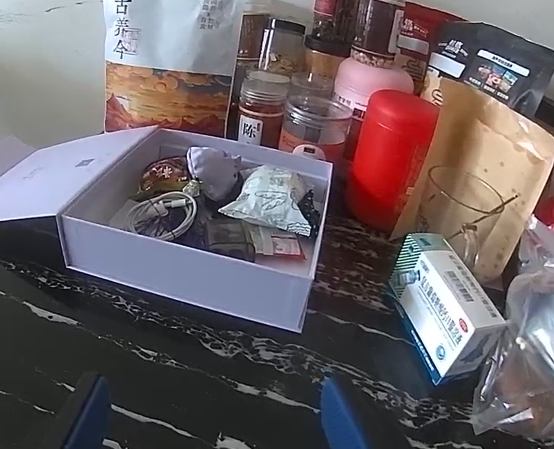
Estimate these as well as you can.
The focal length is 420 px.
- Which lies at a shorter distance from the camera: the spot at pixel [261, 429] or the spot at pixel [150, 9]? Reply in plain English.
- Closer: the spot at pixel [261, 429]
- Please tell me whether the spot at pixel [402, 342] or the spot at pixel [174, 158] is farther from the camera. Reply in plain English.
- That would be the spot at pixel [174, 158].
- Relative to the camera, is the spot at pixel [267, 318] farther off than the spot at pixel [156, 78]? (yes/no)
- no
- Say the depth of the spot at pixel [140, 270]. Reply in plain English.
- I'd say 35 centimeters.
- Between the spot at pixel [261, 429] and the spot at pixel [150, 9], how far is it? Reply in plain English.
- It's about 48 centimeters.
- The spot at pixel [402, 342] is how far from the spot at pixel [267, 318]? Reply in plain English.
- They're about 13 centimeters apart.
- How far off is the spot at pixel [156, 78] from the spot at pixel [140, 270]? Reply in plain English.
- They're about 27 centimeters apart.
